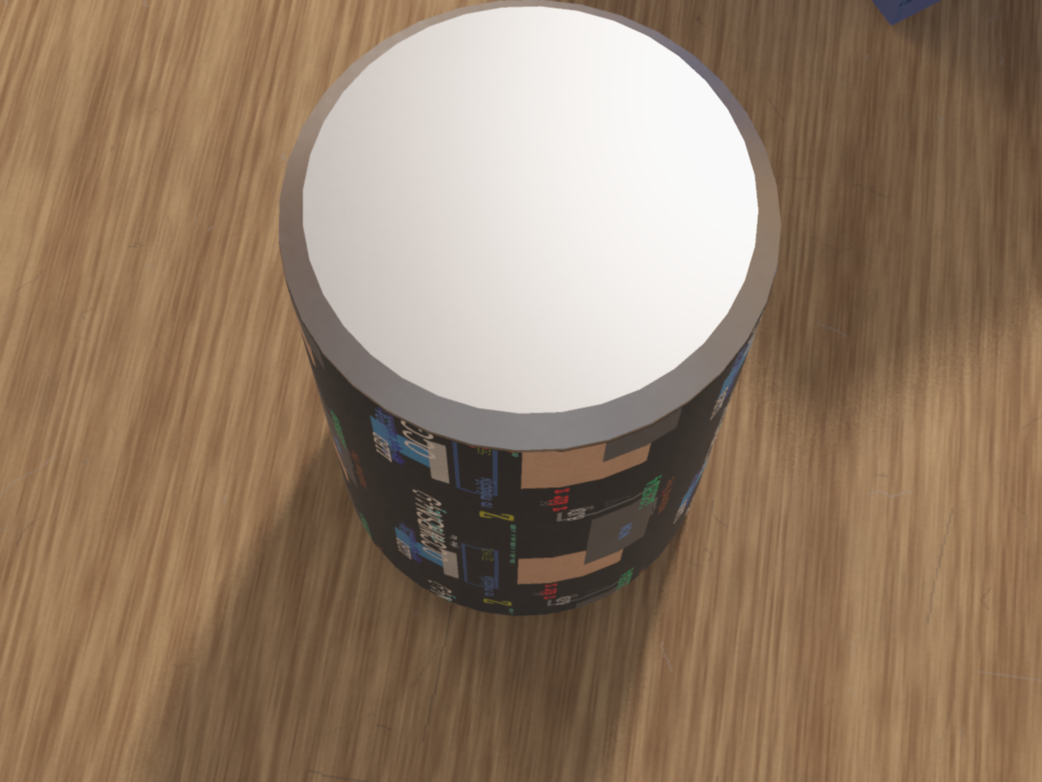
closer one? the point at [352, 57] / the can at [526, 293]
the can at [526, 293]

How far into the scene is the point at [535, 65], counting from the camera?
0.242 m

I'd like the distance from the camera to the point at [666, 359].
0.226 m

Estimate the distance from the camera to the point at [316, 202].
0.234 m

So how far away from us is the point at [293, 355] in this picture?
0.344 m

